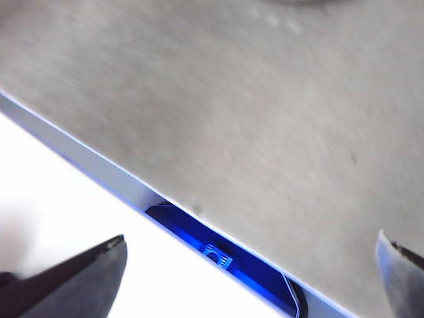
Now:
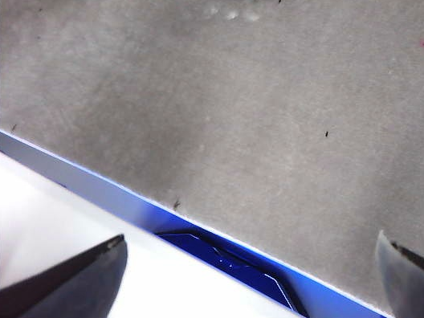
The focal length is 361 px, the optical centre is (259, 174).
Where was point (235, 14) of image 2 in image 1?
[278, 22]
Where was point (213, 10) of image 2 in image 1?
[256, 15]
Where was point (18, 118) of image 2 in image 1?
[51, 101]
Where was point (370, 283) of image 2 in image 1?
[379, 314]
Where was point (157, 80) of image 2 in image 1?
[191, 81]
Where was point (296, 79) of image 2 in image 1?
[331, 98]
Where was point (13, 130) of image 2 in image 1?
[44, 113]
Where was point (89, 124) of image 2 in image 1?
[120, 117]
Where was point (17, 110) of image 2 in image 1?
[50, 93]
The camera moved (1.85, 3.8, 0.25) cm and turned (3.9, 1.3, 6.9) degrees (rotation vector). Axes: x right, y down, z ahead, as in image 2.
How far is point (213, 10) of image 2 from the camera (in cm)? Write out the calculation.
Match in image 1: (256, 15)
Lens distortion: small
With the camera's turn undone = (256, 15) rotated by (-3.9, -1.3, -6.9) degrees = (231, 45)
Parallax in y = 45 - 10 = 35 px
Pixels from centre = 45 - 174 = -129 px
Depth = (focal length × move down - pixels from centre × move ahead) / parallax = (361 × 3.8 - (-129) × 0.25) / 35 = (1371.8 - (-32.25)) / 35 = 1404.05 / 35 = 40.1 cm
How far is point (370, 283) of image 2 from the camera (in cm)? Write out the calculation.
Match in image 1: (379, 314)
Lens distortion: small
With the camera's turn undone = (379, 314) rotated by (-3.9, -1.3, -6.9) degrees = (391, 326)
Parallax in y = 326 - 283 = 43 px
Pixels from centre = 326 - 174 = 152 px
Depth = (focal length × move down - pixels from centre × move ahead) / parallax = (361 × 3.8 - 152 × 0.25) / 43 = (1371.8 - 38) / 43 = 1333.8 / 43 = 31.0 cm
